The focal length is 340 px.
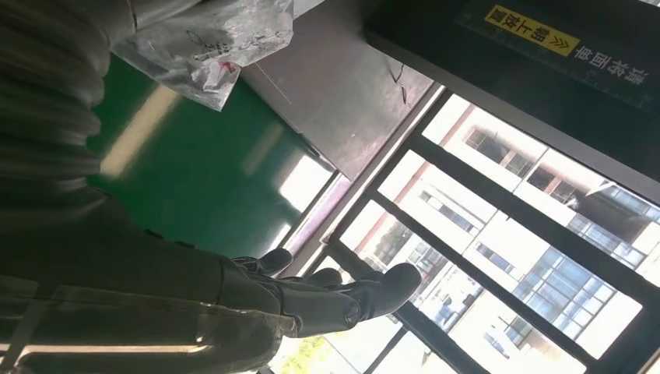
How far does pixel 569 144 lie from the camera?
28.8 cm

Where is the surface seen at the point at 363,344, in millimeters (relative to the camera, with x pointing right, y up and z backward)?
(213, -953, -2072)

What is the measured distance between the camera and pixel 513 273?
1.91 m

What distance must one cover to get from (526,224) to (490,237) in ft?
0.68

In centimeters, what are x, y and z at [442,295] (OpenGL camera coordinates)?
(68.7, -63.1, -201.7)

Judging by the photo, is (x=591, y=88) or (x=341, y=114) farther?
(x=341, y=114)

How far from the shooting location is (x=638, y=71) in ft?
0.89

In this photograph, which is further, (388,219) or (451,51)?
(388,219)

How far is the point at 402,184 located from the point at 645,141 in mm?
1882

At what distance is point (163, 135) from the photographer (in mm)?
287

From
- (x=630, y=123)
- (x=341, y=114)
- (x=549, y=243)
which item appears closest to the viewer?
(x=630, y=123)

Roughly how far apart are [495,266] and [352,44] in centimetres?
193.5

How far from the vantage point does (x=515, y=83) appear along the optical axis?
0.991 ft

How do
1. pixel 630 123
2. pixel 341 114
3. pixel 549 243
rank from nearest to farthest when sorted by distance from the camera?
pixel 630 123, pixel 341 114, pixel 549 243

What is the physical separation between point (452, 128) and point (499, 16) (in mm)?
1887

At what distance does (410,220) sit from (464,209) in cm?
32.4

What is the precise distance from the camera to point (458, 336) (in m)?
1.95

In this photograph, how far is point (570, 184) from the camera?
6.829 feet

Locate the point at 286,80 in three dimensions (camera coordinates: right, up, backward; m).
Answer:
(-0.041, 0.108, -0.327)

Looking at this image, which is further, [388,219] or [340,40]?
[388,219]

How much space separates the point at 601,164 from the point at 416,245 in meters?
1.86

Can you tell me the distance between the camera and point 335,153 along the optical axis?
538 millimetres

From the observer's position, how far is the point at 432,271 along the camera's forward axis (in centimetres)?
204.5
